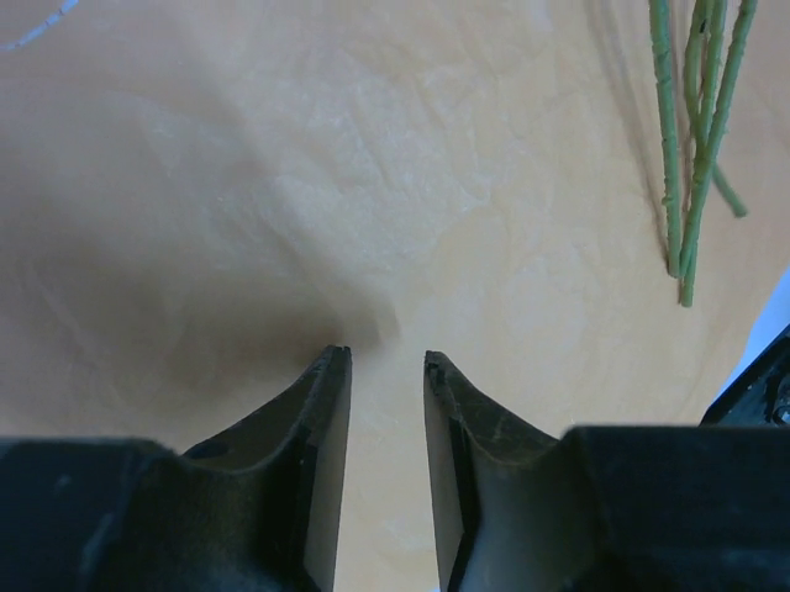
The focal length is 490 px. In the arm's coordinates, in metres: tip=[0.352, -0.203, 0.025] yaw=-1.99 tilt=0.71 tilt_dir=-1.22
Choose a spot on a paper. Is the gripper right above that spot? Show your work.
Paper: pixel (248, 184)
Going straight down, the gripper lands at: (369, 344)
Error right in the picture ≈ -0.034 m
Error up in the picture ≈ 0.055 m
Picture right, in the arm's axes = (cos(yaw), sin(yaw)) = (cos(-1.99), sin(-1.99)) = (-0.407, -0.913)
Picture up, in the arm's axes = (-sin(yaw), cos(yaw)) = (0.913, -0.407)
Move = error right * picture right + error up * picture up = -0.034 * (-0.407, -0.913) + 0.055 * (0.913, -0.407) = (0.064, 0.009) m
New position = tip + move = (0.352, -0.203) + (0.064, 0.009) = (0.416, -0.194) m
Length of the move = sqrt(0.064^2 + 0.009^2) = 0.065 m
Lined up (within 0.02 m)? 0.065 >= 0.02, so no
